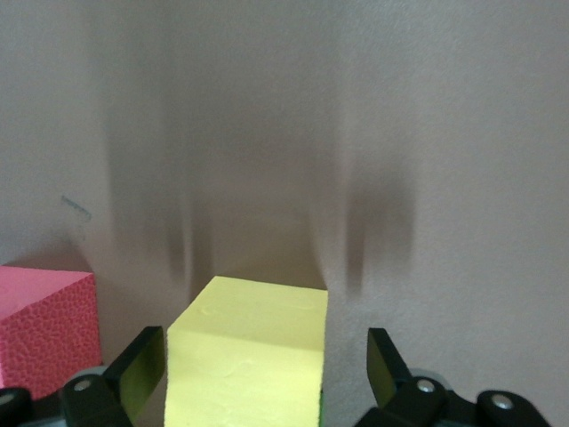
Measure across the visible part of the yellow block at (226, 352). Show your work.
Real size ≈ 5.7 cm
Edge pixels: (168, 351), (323, 355)
Size in pixels = √((323 - 168)² + (355 - 351)²) = 155 px
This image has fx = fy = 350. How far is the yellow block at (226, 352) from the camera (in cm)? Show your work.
Distance from the camera = focal length · real size / size in pixels = 350 · 5.7 / 155 = 12.9 cm
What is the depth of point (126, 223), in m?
0.190
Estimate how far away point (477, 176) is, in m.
0.164
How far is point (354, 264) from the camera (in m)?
0.179
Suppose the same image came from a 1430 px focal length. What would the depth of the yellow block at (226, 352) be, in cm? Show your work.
Distance from the camera = focal length · real size / size in pixels = 1430 · 5.7 / 155 = 52.6 cm
